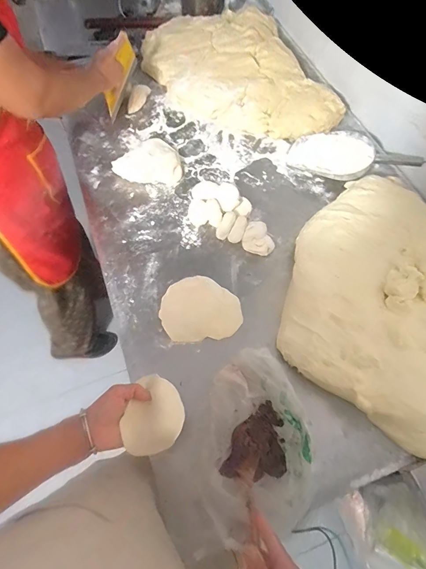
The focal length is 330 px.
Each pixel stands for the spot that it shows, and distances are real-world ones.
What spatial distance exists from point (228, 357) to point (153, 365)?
0.485 feet

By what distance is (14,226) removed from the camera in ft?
2.42

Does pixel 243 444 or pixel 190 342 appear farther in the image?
pixel 190 342

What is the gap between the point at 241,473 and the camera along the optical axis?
0.51m

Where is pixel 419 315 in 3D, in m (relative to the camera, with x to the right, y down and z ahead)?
(0.359, 0.053, 0.582)

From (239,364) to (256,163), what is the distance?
54.1 cm

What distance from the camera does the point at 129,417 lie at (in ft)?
1.66

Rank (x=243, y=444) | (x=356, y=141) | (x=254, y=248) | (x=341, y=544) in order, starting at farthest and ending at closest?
(x=341, y=544), (x=356, y=141), (x=254, y=248), (x=243, y=444)

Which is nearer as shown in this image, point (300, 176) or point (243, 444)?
point (243, 444)

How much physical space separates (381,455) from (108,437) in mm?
459

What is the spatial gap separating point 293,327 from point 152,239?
379 millimetres

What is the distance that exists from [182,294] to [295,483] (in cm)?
39.1

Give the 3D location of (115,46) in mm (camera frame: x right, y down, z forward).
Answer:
(-232, -567, 799)

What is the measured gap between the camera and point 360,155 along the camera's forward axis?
0.81 m

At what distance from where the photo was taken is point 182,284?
2.339 ft

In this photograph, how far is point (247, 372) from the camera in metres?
0.59

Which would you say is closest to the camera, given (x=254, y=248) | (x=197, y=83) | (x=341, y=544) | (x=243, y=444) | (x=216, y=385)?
(x=243, y=444)

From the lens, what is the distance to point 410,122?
83.4 cm

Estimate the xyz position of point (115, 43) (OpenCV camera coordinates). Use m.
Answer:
(-0.232, -0.573, 0.799)

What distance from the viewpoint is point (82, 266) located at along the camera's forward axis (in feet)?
3.41

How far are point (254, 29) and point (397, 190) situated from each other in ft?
2.20

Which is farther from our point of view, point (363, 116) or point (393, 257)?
point (363, 116)

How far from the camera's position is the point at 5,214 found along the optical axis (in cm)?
72.1
